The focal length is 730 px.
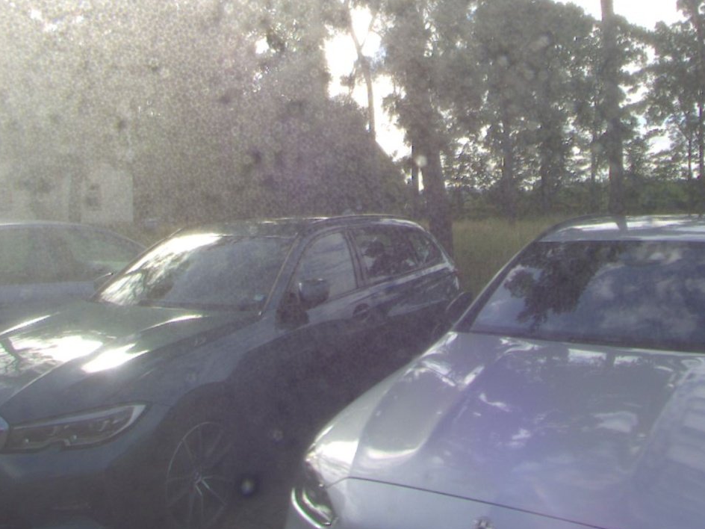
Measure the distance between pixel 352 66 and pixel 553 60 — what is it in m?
4.08

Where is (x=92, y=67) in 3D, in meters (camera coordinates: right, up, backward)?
(-8.65, 6.32, -24.18)

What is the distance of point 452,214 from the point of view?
14345 millimetres

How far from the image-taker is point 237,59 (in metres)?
8.84

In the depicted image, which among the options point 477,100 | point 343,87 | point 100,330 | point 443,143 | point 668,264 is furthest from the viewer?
point 477,100

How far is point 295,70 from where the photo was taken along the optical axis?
75.3 ft

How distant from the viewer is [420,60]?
9349 millimetres

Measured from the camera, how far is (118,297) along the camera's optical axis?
5018 mm

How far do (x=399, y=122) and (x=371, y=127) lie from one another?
0.41 metres

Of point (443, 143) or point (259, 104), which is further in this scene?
point (259, 104)

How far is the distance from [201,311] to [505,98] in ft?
152

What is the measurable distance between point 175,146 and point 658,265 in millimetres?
22797

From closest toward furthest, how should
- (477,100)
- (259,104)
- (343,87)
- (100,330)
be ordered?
(100,330) → (343,87) → (477,100) → (259,104)

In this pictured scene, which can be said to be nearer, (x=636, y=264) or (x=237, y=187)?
(x=636, y=264)

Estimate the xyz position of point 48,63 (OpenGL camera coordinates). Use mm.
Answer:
(-12965, 8247, -30959)

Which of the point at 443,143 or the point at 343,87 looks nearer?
the point at 343,87

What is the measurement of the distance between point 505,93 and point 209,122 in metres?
28.7

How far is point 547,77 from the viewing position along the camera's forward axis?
38.9 ft

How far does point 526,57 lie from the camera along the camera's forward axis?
11181mm

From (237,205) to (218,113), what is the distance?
3045 millimetres

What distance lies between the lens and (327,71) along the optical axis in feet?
78.3

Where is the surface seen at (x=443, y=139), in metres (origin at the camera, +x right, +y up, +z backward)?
(1.46, 1.93, -11.67)

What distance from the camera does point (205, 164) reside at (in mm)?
26646
